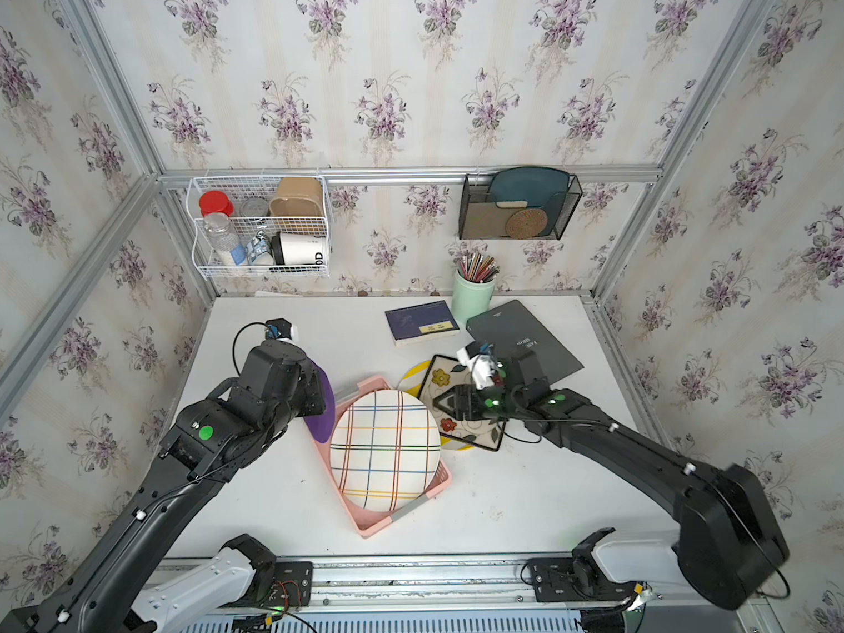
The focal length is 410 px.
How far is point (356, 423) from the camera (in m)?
0.92
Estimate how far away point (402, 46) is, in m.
0.80
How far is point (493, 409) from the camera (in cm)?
70.6
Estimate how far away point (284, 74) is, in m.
0.83
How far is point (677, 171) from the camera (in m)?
0.95
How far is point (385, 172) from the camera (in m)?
0.98
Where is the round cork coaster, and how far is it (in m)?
(524, 223), 0.996 m
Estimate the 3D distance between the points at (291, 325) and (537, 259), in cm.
84.7
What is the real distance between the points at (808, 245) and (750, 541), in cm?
53.6
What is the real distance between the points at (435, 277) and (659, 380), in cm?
65.0
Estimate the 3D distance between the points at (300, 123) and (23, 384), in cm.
70.6
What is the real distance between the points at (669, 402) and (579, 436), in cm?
58.8
